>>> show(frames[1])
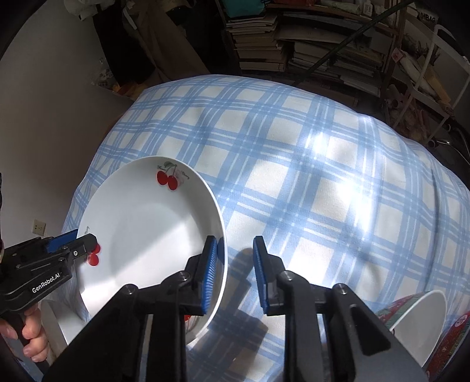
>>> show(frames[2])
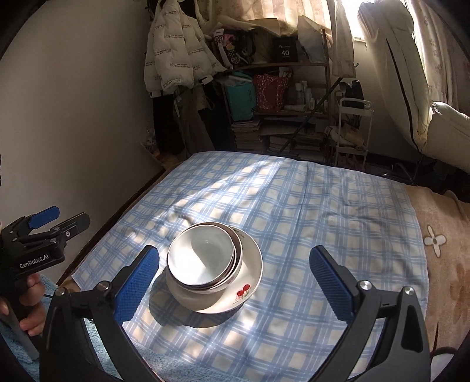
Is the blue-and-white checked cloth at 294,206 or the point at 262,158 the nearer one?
The blue-and-white checked cloth at 294,206
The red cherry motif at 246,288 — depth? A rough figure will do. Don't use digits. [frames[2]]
Twenty-nine centimetres
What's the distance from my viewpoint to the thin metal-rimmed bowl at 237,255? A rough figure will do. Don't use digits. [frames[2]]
Twenty-seven centimetres
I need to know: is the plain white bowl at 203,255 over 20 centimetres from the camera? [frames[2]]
Yep
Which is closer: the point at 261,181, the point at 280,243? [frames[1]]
The point at 280,243
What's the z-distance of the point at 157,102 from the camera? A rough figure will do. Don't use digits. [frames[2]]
One hundred two centimetres
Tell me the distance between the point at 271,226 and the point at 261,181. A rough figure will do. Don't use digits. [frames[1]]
Four centimetres
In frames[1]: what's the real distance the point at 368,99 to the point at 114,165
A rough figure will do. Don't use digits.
Ninety centimetres
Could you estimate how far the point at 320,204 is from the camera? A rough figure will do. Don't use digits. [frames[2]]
Forty centimetres
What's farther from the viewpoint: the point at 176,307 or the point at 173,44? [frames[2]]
The point at 173,44
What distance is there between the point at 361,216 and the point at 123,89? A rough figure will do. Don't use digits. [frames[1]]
Ninety-eight centimetres
